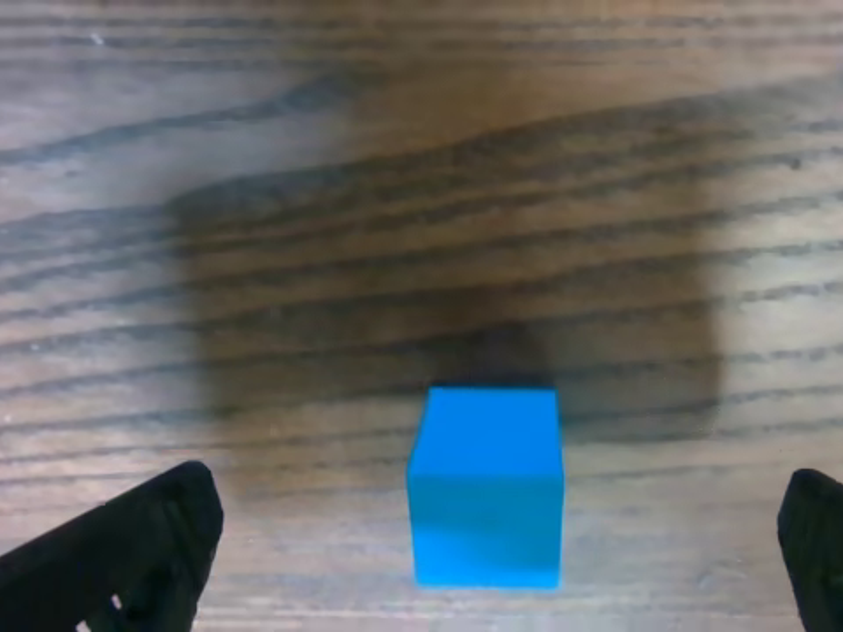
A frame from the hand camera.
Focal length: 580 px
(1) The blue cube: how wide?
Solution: Around 0.025m
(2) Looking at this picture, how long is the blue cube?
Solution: Around 0.035m
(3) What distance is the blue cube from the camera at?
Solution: Around 0.092m
